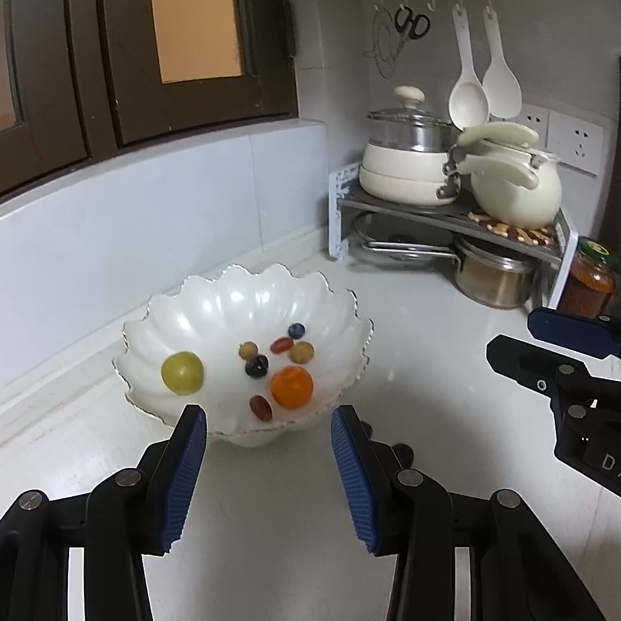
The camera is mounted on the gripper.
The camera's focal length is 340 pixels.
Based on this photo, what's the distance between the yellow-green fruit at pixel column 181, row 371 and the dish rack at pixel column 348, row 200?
roughly 37.8 cm
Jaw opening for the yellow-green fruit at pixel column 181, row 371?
roughly 4.7 cm
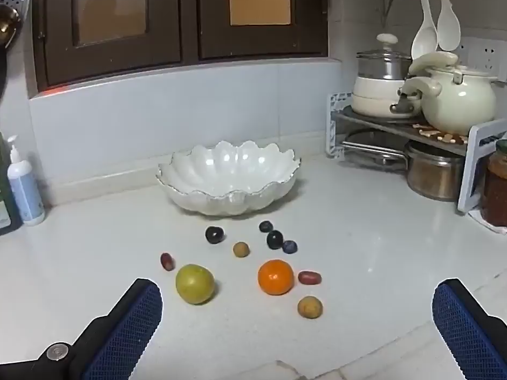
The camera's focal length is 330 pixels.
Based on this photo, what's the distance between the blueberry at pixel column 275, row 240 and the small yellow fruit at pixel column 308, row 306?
roughly 14.8 cm
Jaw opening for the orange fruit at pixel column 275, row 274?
roughly 4.4 cm
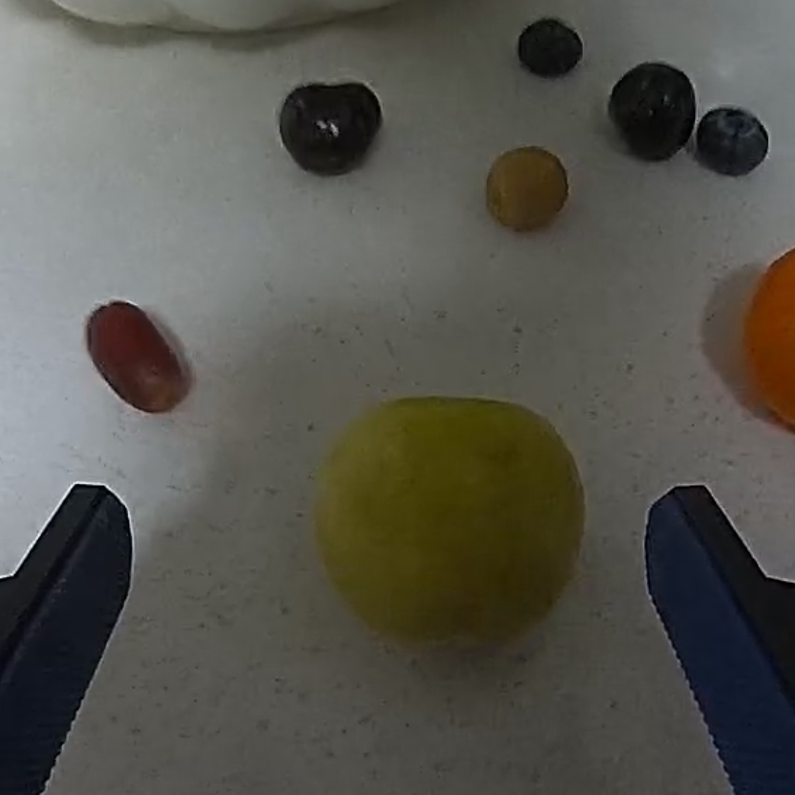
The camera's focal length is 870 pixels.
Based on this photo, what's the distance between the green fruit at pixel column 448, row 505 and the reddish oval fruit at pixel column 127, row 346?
roughly 9.7 cm
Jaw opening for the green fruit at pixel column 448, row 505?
roughly 4.6 cm
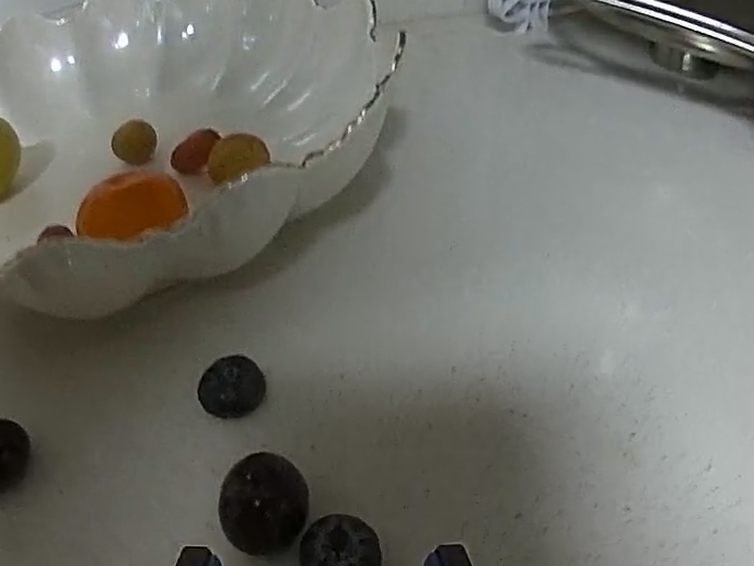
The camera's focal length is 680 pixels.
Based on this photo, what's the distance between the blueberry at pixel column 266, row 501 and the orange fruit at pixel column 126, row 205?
roughly 13.2 cm
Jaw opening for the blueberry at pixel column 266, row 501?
roughly 2.5 cm
